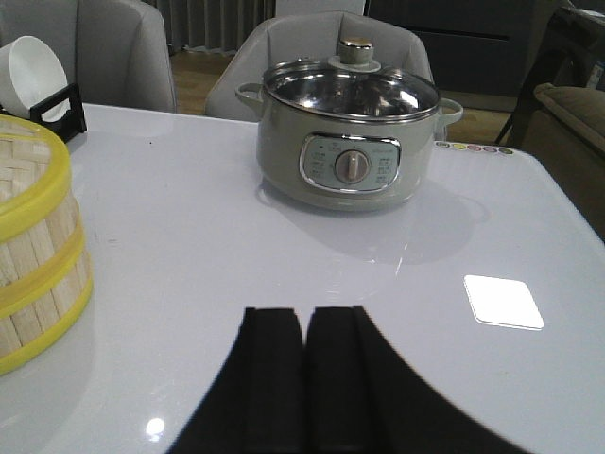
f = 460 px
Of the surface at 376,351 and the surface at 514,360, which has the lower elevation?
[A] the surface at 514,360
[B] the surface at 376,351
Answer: A
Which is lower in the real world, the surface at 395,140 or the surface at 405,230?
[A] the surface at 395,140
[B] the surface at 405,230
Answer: B
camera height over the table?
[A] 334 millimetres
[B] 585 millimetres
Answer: A
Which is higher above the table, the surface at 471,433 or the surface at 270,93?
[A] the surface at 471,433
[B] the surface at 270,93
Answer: A
